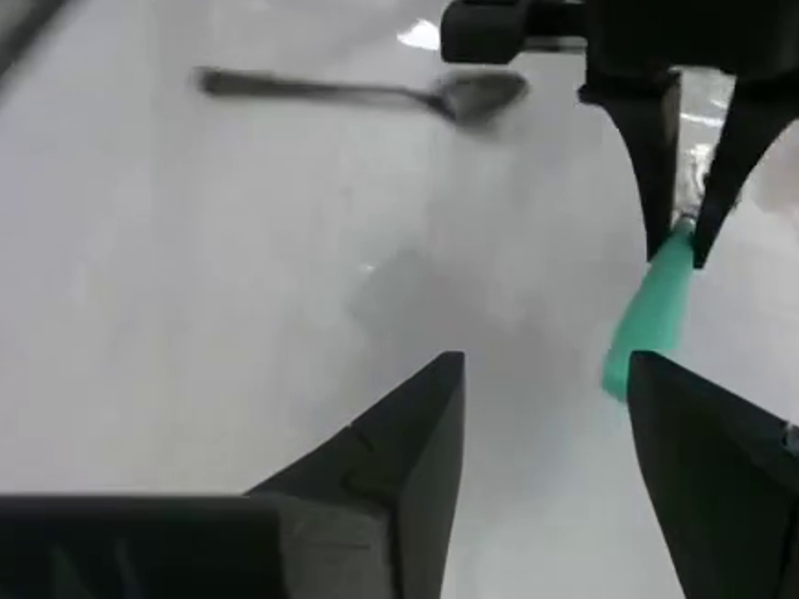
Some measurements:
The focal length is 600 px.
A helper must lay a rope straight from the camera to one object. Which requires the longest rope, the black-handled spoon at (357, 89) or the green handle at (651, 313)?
the black-handled spoon
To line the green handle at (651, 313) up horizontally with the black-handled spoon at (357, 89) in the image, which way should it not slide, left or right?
right
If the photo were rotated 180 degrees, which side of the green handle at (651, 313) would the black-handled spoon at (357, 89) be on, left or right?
right
